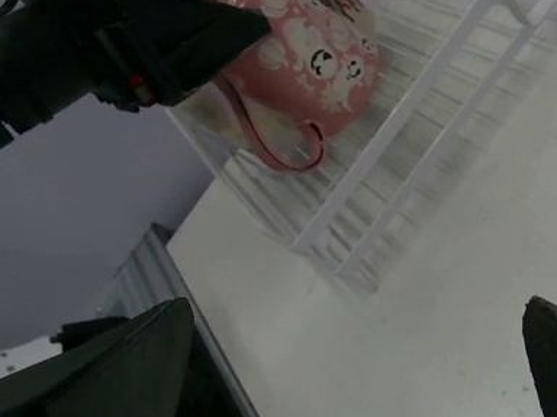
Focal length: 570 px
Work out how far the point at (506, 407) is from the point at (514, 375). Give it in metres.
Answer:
0.022
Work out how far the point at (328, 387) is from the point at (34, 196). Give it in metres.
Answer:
0.443
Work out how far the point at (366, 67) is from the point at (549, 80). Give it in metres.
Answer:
0.160
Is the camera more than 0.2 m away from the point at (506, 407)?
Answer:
yes
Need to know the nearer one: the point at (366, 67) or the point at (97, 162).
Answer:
point at (366, 67)
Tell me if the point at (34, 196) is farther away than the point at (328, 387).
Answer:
yes
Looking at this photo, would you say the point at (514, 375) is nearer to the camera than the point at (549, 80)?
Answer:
yes
